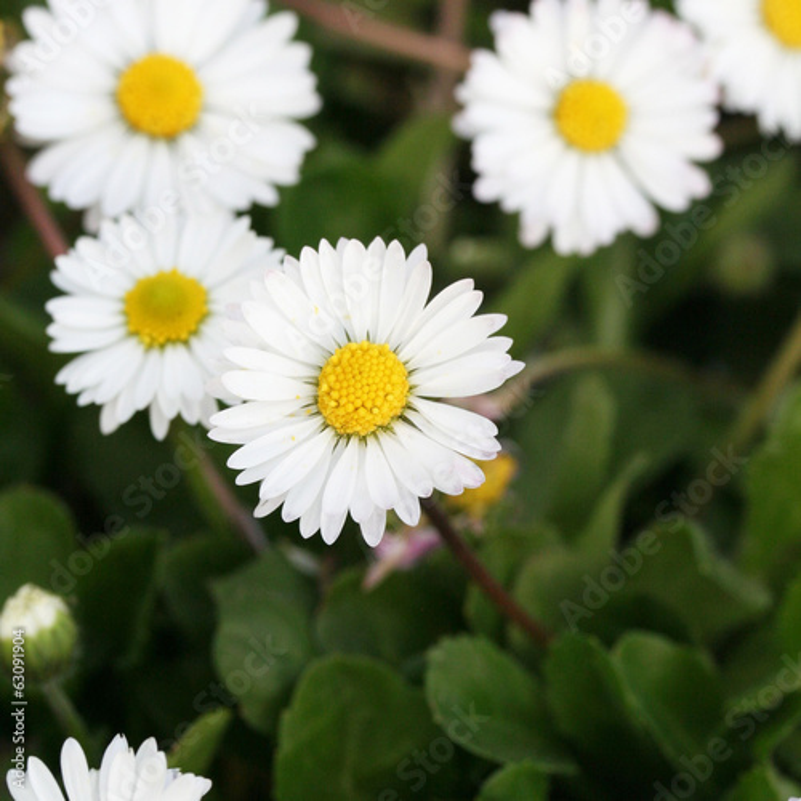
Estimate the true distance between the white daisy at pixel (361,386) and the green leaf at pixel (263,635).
3.6 cm

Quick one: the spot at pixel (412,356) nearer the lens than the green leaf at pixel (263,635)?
yes

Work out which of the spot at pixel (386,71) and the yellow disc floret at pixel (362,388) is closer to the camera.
the yellow disc floret at pixel (362,388)

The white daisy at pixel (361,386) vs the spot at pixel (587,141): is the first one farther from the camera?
no

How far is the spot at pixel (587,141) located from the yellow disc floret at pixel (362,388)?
5.2 cm

